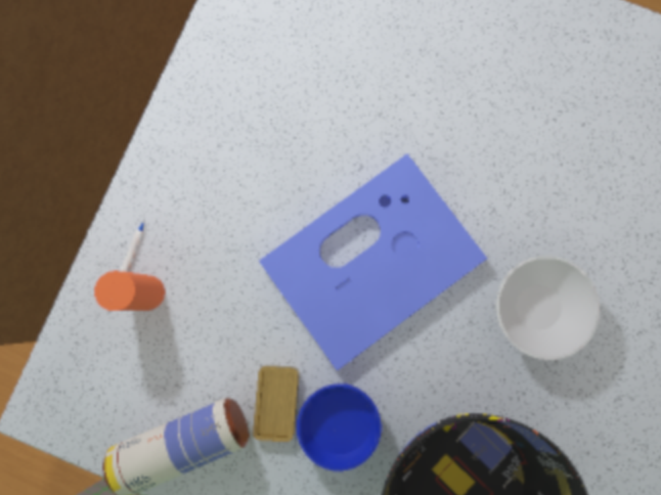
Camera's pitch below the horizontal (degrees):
82
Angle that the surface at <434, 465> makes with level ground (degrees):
0
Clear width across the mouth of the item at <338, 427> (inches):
3.2
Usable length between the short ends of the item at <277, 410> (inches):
2.6
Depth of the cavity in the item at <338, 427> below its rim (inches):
0.8
